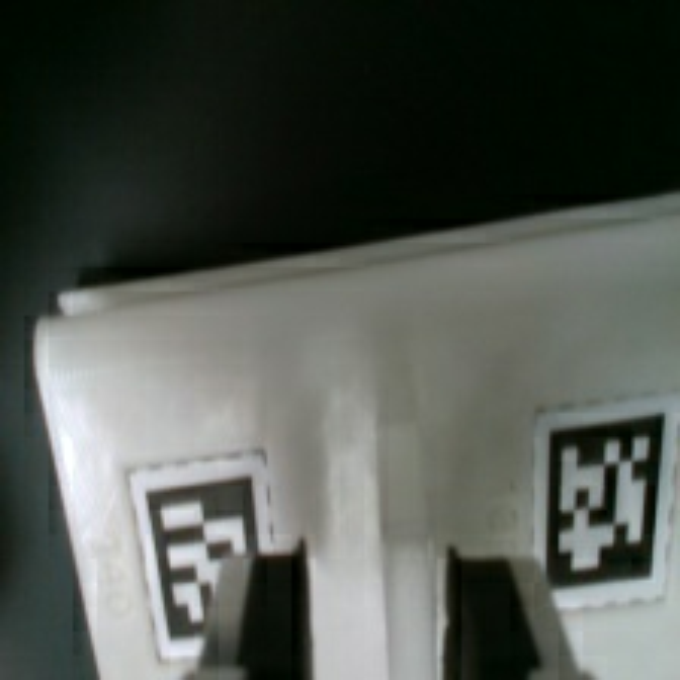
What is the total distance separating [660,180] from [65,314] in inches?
4.41

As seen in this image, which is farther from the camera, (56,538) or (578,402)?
(56,538)

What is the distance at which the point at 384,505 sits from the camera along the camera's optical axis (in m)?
0.073

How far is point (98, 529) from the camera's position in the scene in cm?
9.1

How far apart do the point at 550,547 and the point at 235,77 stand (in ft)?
0.250

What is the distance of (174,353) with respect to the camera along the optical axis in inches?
3.30

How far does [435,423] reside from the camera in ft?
0.281

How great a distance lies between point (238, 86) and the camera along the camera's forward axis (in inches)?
3.38

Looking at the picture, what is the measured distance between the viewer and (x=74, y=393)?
0.279 ft

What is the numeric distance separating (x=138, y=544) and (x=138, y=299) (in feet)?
0.087

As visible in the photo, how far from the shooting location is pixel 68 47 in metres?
0.085

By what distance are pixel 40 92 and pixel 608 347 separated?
0.339 feet

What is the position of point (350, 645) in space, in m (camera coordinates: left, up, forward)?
(-0.001, -0.035, 0.096)

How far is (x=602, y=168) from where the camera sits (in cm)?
8.9

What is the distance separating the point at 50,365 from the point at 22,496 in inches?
1.26

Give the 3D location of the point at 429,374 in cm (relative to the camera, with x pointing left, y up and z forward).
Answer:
(-1.5, -0.4, 8.4)

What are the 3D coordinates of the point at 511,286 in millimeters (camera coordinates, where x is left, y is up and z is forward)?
(-28, 5, 81)

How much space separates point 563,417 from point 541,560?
1.7 cm

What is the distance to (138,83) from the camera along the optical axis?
86 millimetres

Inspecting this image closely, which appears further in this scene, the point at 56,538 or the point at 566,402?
the point at 56,538

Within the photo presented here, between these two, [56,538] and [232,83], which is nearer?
[232,83]
